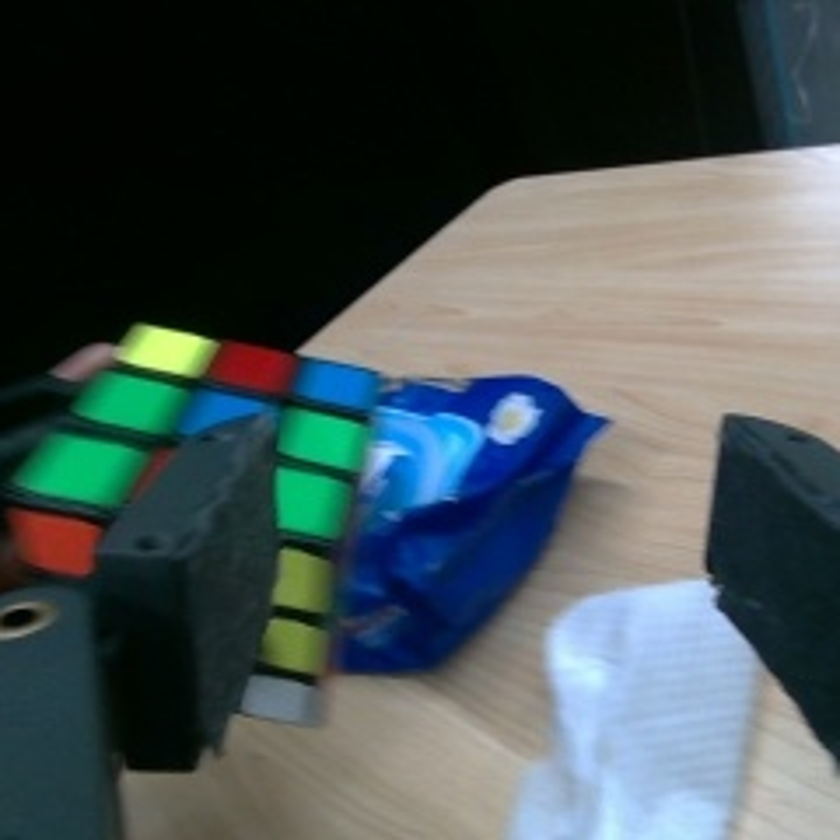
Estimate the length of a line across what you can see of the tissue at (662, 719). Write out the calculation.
True size ≈ 5.9 cm
Edges: (555, 701), (748, 734)
Size in the image = √((748 - 555)² + (734 - 701)²) = 196 px
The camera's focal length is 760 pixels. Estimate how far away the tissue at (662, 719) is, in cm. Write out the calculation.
Depth = focal length · true size / size in the image = 760 · 5.9 / 196 = 22.9 cm
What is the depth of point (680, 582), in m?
0.26
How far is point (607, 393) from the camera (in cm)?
36.7
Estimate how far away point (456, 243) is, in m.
0.60
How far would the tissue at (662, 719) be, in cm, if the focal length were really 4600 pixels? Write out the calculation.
Depth = focal length · true size / size in the image = 4600 · 5.9 / 196 = 138.5 cm
